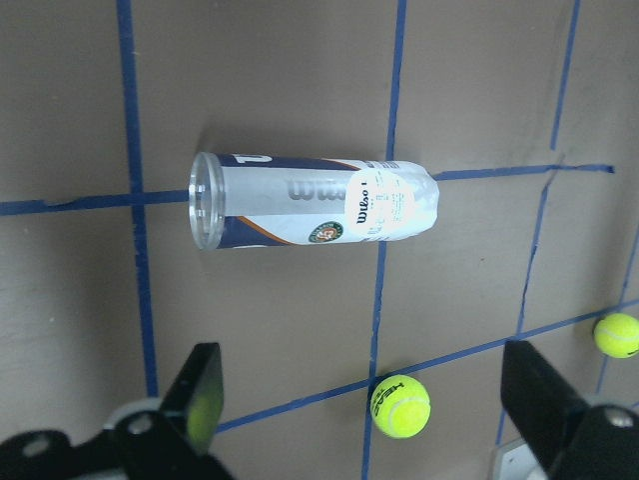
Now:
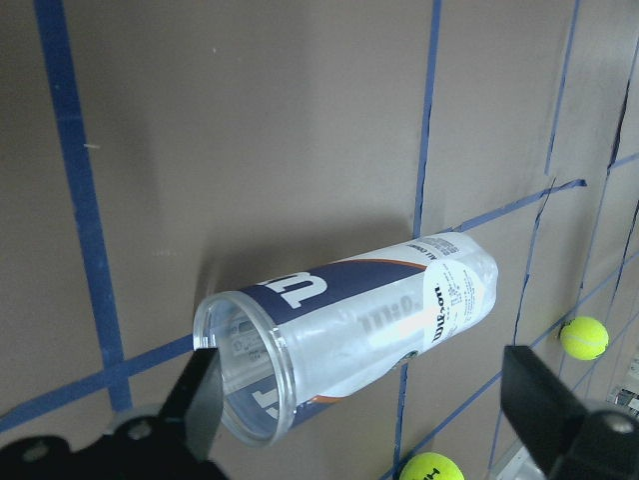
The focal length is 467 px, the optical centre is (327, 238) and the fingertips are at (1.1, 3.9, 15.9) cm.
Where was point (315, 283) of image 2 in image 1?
[263, 157]
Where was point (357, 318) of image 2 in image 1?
[284, 180]
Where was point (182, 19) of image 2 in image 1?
out of view
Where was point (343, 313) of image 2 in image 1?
[273, 174]
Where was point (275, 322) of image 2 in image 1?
[221, 164]
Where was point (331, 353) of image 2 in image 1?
[256, 193]
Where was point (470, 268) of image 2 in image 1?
[404, 180]
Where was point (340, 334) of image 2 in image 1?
[267, 184]
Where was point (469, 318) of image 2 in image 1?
[398, 219]
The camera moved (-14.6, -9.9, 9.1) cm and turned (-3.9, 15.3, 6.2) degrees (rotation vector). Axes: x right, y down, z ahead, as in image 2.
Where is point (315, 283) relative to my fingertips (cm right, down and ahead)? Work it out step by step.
Same point in image 1: (263, 157)
Lens distortion: small
Without the rotation = (263, 157) rotated by (3.9, -15.3, -6.2) degrees = (115, 131)
Disparity in x = 115 − 315 = -200 px
Pixels from centre = 115 − 327 = -212 px
Depth = (focal length × move right − pixels from centre × move ahead) / disparity = (467 × (-14.6) − (-212) × 9.1) / (-200) = (-6818.2 − (-1929.2)) / (-200) = -4889 / (-200) = 24.4 cm
Right of the camera = (x − centre x) × depth / focal length = (315 − 327) × 24.4 / 467 = -0.6 cm
Down from the camera = (y − centre y) × depth / focal length = (283 − 238) × 24.4 / 467 = 2.4 cm
Offset = (right, down, depth) − fingertips = (-0.6, 2.4, 24.4) − (1.1, 3.9, 15.9) = (-1.7, -1.5, 8.5) cm
Between the fingers? no
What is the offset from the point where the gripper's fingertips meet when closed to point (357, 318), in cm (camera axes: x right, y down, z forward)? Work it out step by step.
Same point in image 1: (284, 180)
Lens distortion: small
Without the rotation = (284, 180) rotated by (3.9, -15.3, -6.2) degrees = (142, 155)
Disparity in x = 142 − 357 = -215 px
Pixels from centre = 142 − 327 = -185 px
Depth = (focal length × move right − pixels from centre × move ahead) / disparity = (467 × (-14.6) − (-185) × 9.1) / (-215) = (-6818.2 − (-1683.5)) / (-215) = -5134.7 / (-215) = 23.9 cm
Right of the camera = (x − centre x) × depth / focal length = (357 − 327) × 23.9 / 467 = 1.5 cm
Down from the camera = (y − centre y) × depth / focal length = (318 − 238) × 23.9 / 467 = 4.1 cm
Offset = (right, down, depth) − fingertips = (1.5, 4.1, 23.9) − (1.1, 3.9, 15.9) = (0.4, 0.2, 8.0) cm
Between the fingers? no
